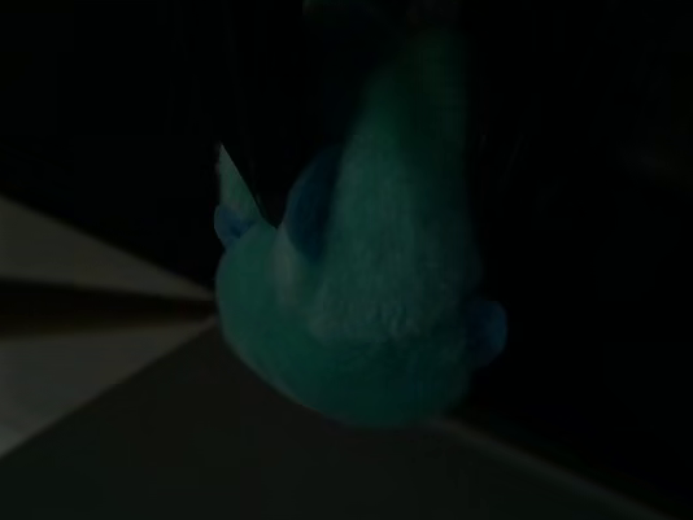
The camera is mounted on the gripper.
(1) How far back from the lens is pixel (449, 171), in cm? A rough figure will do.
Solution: Approximately 7 centimetres.
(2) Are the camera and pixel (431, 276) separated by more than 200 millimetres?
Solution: No.
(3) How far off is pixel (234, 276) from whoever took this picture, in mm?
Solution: Approximately 102 millimetres.
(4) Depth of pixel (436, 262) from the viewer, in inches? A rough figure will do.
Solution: Approximately 3 inches.
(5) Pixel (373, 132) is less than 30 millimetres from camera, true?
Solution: No.
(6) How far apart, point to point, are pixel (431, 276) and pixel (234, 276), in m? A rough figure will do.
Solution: Approximately 0.04 metres.
